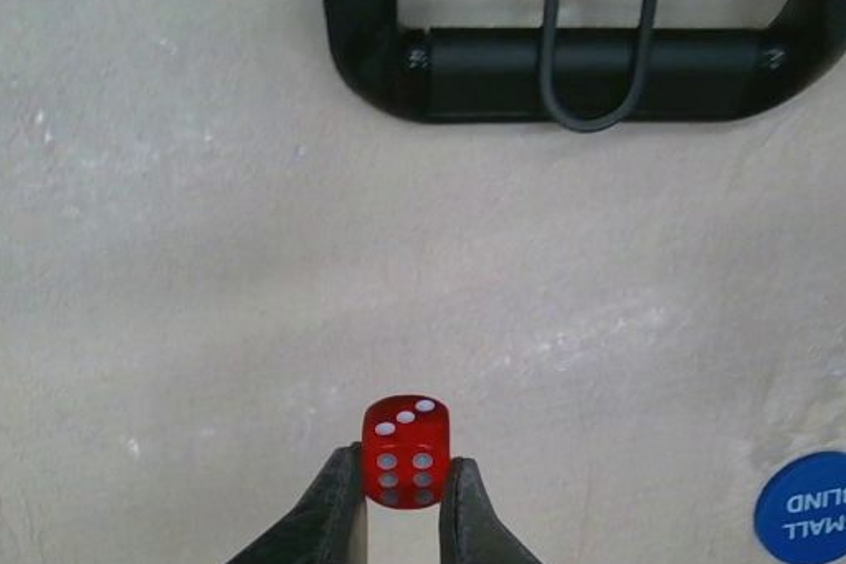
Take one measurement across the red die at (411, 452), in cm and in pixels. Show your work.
Physical size: about 1.8 cm
Edges: (362, 452), (448, 452)
Size in pixels = 448 - 362 = 86 px
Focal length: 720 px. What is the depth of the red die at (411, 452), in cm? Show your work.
Depth = focal length * physical size / size in pixels = 720 * 1.8 / 86 = 15.1 cm
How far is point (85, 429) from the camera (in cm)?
23.7
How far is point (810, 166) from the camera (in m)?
0.225
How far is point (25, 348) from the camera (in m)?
0.226
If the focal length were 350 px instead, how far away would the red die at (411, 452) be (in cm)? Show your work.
Depth = focal length * physical size / size in pixels = 350 * 1.8 / 86 = 7.3 cm
